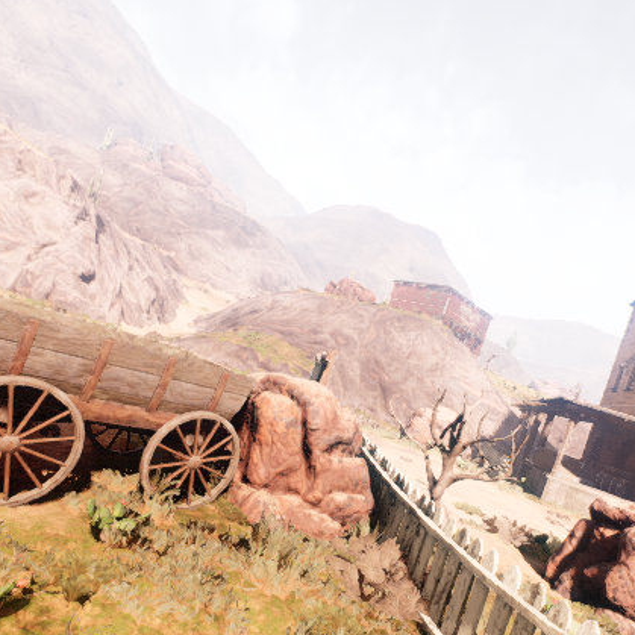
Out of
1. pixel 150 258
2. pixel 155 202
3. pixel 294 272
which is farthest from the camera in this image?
pixel 294 272

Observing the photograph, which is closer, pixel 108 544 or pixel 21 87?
pixel 108 544

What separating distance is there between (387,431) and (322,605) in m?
19.2

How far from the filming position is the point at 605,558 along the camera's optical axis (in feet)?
20.7

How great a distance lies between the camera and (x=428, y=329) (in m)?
35.9

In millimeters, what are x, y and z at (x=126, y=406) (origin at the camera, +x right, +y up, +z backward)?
(-1913, -924, -4926)

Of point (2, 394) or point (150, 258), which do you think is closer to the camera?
point (2, 394)

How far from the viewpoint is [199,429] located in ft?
17.3

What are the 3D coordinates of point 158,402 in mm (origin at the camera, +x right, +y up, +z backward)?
(-1646, -907, -5078)

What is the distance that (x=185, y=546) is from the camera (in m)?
4.22

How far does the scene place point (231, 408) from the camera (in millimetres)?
5684

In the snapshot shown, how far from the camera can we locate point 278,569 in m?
4.21

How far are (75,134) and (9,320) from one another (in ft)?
309

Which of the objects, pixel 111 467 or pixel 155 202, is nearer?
pixel 111 467

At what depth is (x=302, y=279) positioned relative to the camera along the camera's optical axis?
7858 centimetres

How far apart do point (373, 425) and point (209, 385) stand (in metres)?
17.9

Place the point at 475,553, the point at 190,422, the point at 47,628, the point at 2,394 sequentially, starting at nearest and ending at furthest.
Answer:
the point at 47,628
the point at 475,553
the point at 2,394
the point at 190,422

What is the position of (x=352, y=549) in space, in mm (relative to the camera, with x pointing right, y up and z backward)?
(370, -2478, -4868)

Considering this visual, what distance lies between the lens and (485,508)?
37.2 ft

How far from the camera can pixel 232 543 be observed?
4575 mm

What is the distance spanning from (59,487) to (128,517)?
2.82 ft

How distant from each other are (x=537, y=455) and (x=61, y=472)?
19.2m

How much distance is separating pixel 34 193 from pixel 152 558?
3474 centimetres
